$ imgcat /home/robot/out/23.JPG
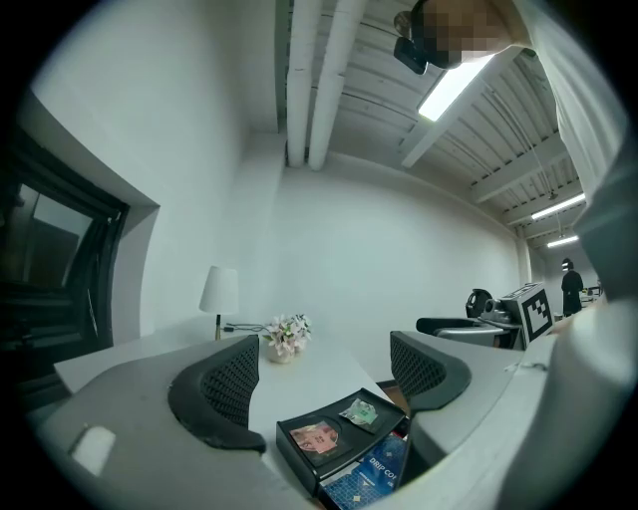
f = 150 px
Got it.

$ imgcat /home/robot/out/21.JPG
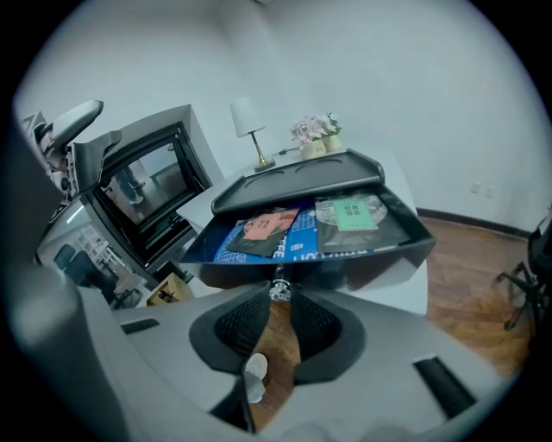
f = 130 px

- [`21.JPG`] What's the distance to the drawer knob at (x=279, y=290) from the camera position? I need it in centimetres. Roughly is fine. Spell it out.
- Ten centimetres.
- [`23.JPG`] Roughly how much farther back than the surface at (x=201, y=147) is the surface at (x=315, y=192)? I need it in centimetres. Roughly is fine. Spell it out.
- Eighty centimetres.
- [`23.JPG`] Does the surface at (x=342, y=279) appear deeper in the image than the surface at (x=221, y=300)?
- Yes.
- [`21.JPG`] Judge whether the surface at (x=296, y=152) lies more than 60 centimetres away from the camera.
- Yes.
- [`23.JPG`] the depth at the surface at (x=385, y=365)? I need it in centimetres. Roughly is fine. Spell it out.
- One hundred twenty-eight centimetres.
